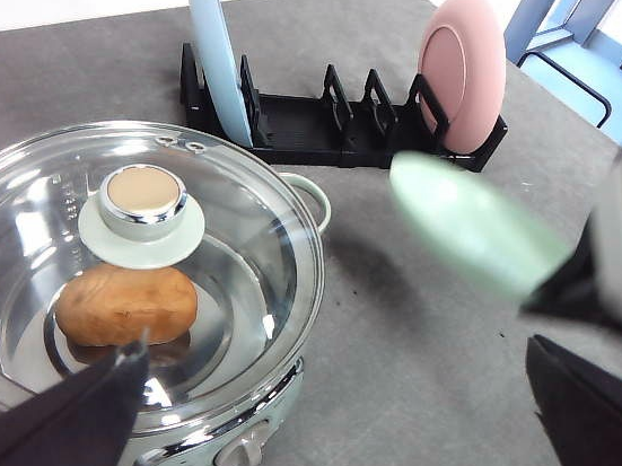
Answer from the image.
Operator: Guess how far pixel (361,88) is from the lens. Round it. Tell me briefly.
Robot: Seen from the camera, pixel (361,88) lies at a depth of 80 cm.
Operator: Would pixel (81,439) be more than 3.5 cm from the camera in this shot?
Robot: yes
Operator: Am I right that pixel (438,406) is closer to the camera than pixel (11,149), or not?
Robot: no
Operator: Distance of pixel (225,305) from the lens? Round it. Tell me briefly.
Robot: The distance from the camera to pixel (225,305) is 46 cm.
Operator: farther from camera: pixel (216,328) or pixel (390,260)? Tell me briefly.
Robot: Ranking pixel (216,328) and pixel (390,260) by depth, the farther comes out as pixel (390,260).
Operator: Straight-line distance, pixel (81,439) to pixel (438,406)? Round it. Tell me briefly.
Robot: The distance of pixel (81,439) from pixel (438,406) is about 44 cm.
